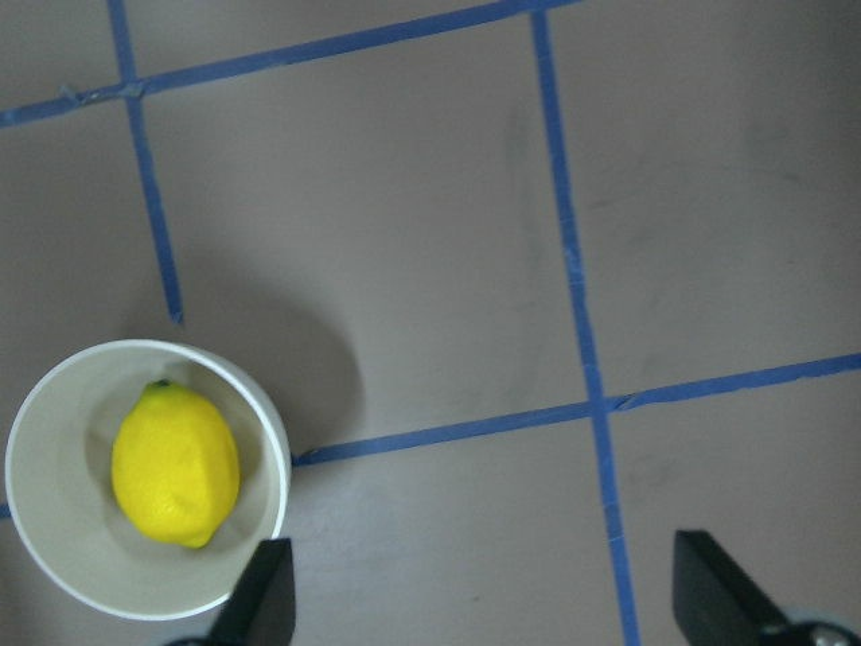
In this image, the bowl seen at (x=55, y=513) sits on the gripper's left.
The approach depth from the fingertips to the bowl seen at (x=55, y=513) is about 0.178 m.
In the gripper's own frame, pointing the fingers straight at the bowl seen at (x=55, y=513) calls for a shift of 0.222 m to the left and 0.068 m down.
